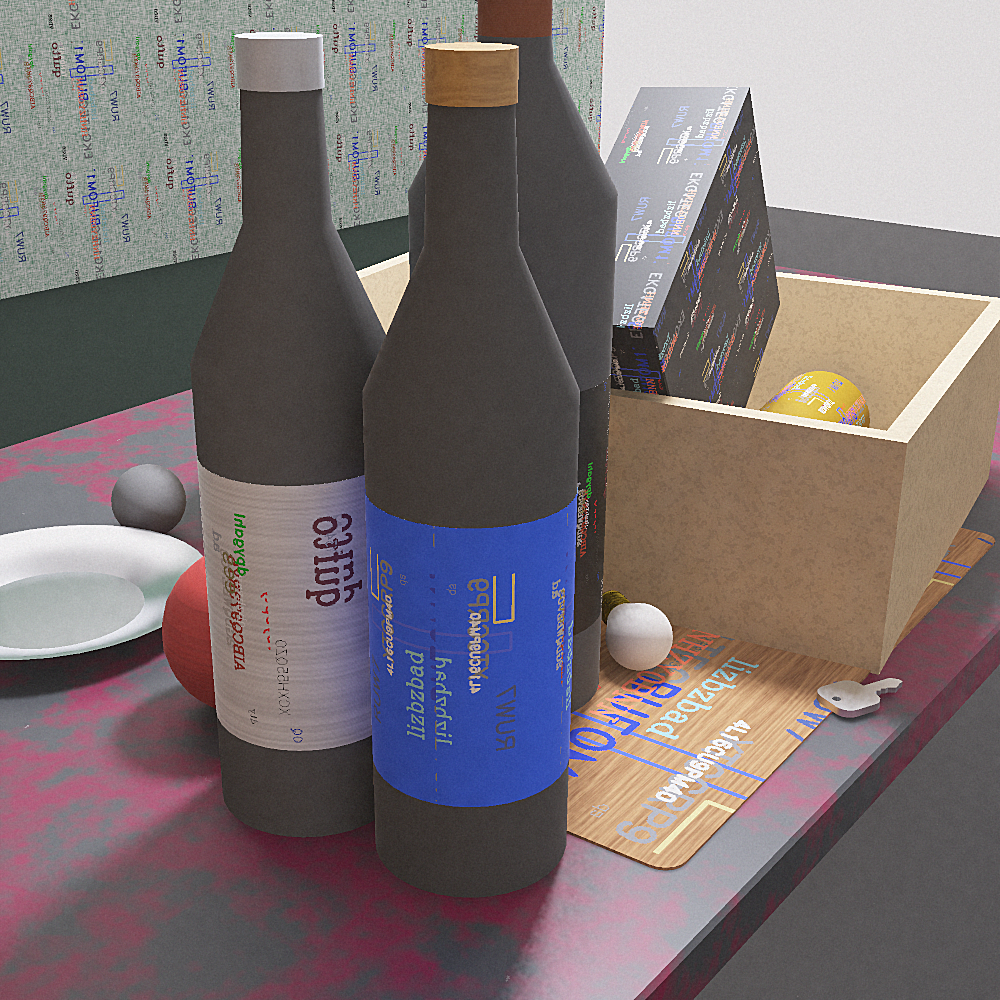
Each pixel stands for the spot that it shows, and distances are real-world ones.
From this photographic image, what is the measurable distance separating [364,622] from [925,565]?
0.359 meters

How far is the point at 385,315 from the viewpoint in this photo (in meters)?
0.979

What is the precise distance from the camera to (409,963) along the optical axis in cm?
50.6

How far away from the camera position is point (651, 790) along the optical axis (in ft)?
1.983

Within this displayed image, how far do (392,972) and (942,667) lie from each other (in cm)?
33.9

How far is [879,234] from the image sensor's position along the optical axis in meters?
5.073

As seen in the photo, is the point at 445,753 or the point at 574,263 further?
the point at 574,263

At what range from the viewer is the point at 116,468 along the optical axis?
0.951 meters

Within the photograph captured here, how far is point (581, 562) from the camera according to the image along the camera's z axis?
25.05 inches

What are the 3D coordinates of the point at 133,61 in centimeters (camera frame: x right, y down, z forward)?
(-108.7, -130.1, 427.0)

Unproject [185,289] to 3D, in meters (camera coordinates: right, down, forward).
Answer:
(-0.930, -0.622, 4.255)

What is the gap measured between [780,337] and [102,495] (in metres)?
0.456

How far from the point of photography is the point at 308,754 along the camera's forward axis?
1.829 feet

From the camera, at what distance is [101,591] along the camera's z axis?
0.770 meters

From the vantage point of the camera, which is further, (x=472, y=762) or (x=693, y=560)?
(x=693, y=560)

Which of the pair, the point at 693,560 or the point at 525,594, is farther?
the point at 693,560

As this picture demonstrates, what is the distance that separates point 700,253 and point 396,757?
33.5 centimetres
